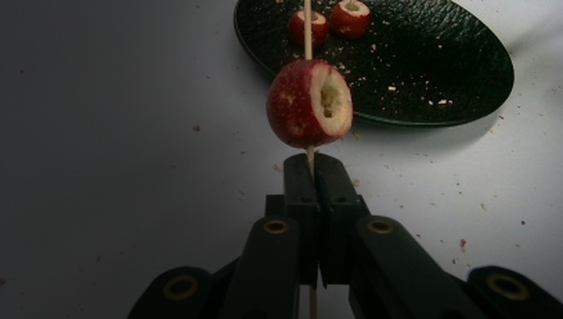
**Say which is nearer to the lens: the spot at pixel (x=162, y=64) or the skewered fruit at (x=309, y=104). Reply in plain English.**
The skewered fruit at (x=309, y=104).

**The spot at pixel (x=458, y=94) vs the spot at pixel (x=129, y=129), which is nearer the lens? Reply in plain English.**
The spot at pixel (x=129, y=129) is closer to the camera.

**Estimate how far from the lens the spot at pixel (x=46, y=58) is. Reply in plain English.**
Roughly 20.0 centimetres.

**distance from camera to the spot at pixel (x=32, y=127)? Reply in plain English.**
Somewhere near 16.5 centimetres.

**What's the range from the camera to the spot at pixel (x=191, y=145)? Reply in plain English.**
It's about 17.0 centimetres away.

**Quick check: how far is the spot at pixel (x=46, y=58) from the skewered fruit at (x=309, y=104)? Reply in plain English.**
It comes to 21.2 centimetres.

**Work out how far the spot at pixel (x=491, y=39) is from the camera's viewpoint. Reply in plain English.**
It's about 24.1 centimetres away.

